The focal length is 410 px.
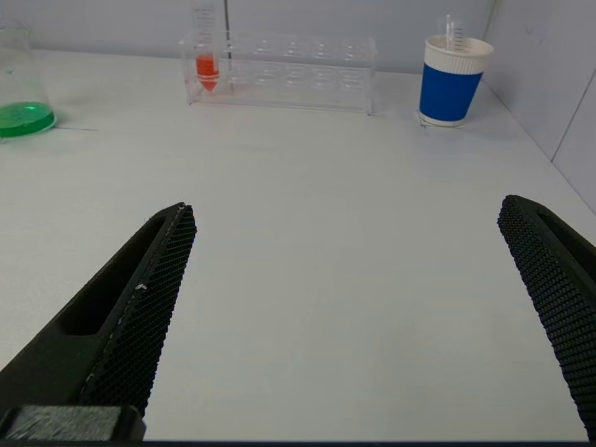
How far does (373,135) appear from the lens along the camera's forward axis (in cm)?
47.4

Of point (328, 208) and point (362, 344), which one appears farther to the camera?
point (328, 208)

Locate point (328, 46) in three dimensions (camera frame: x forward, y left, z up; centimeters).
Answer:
(65.2, -4.9, 28.5)

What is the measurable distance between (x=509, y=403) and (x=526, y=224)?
16.1 centimetres

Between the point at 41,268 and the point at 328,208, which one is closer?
the point at 41,268

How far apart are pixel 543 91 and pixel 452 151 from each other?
13.6cm

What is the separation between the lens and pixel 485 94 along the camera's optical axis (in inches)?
23.33

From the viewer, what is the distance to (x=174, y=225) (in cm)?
11.2

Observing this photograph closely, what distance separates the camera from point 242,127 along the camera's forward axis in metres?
0.476

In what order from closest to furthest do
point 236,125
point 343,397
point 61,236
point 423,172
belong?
point 343,397, point 61,236, point 423,172, point 236,125

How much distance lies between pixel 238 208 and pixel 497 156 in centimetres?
29.6

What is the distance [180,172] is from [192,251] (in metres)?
0.116

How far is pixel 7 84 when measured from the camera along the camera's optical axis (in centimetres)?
41.7

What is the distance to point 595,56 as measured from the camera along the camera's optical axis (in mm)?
378

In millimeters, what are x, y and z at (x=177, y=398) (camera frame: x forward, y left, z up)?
(220, 65, -95)

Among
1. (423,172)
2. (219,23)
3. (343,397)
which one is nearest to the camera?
(343,397)

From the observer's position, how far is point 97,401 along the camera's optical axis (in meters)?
0.071

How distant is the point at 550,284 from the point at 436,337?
0.172 m

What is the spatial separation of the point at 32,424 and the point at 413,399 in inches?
7.96

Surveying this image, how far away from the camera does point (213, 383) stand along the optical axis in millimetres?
227

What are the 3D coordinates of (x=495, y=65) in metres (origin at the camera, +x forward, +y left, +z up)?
(0.596, -0.297, 0.238)

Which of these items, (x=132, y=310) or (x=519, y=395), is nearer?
(x=132, y=310)

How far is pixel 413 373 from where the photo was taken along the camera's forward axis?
0.234 metres
